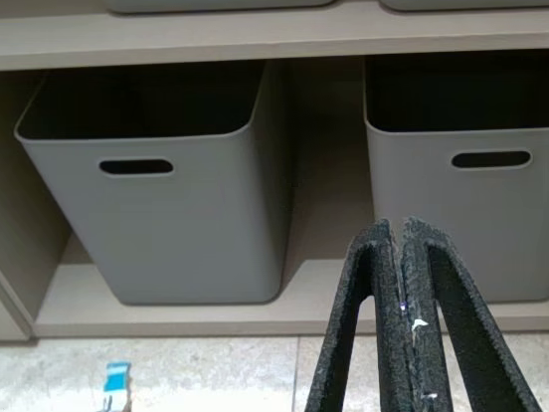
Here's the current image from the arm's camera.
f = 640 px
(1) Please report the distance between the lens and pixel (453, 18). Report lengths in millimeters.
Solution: 572 millimeters
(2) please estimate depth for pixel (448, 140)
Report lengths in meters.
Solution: 0.637 meters
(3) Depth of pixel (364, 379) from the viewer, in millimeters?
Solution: 823 millimeters
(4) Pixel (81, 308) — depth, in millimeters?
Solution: 924 millimeters
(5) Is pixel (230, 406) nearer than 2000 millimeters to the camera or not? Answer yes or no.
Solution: Yes
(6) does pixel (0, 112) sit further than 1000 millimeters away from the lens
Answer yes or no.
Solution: No
